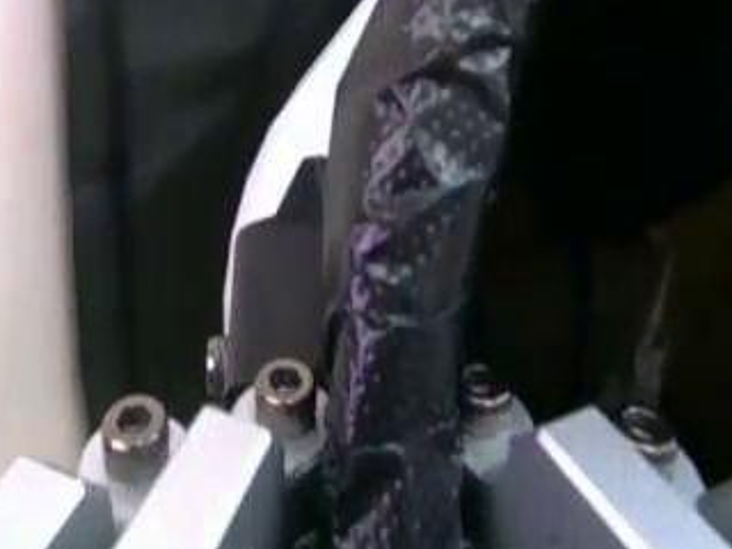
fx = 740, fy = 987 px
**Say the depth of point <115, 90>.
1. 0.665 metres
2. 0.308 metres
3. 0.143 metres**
2

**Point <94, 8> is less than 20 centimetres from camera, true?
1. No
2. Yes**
1

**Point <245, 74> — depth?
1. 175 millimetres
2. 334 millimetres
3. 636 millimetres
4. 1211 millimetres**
2

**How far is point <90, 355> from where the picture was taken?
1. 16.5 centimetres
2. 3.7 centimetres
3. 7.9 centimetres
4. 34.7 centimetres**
4

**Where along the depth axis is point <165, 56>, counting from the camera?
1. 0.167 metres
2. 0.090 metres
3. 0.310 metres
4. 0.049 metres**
3

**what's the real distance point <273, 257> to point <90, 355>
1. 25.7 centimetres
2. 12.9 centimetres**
1

